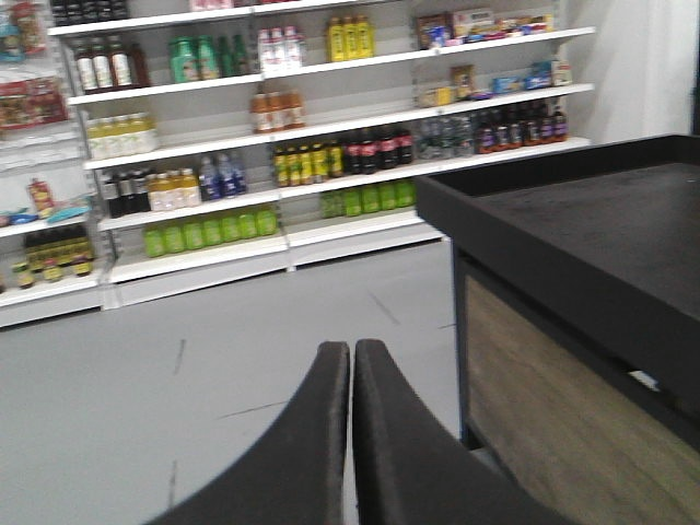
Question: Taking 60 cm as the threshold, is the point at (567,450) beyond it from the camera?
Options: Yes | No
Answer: Yes

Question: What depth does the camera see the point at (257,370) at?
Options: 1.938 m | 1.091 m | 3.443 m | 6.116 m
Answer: 1.938 m

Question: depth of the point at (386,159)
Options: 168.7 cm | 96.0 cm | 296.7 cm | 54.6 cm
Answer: 296.7 cm

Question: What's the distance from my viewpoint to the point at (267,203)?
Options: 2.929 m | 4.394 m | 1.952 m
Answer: 2.929 m

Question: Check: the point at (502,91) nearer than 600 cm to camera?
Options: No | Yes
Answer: Yes

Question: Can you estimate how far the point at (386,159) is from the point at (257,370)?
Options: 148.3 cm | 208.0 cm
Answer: 148.3 cm

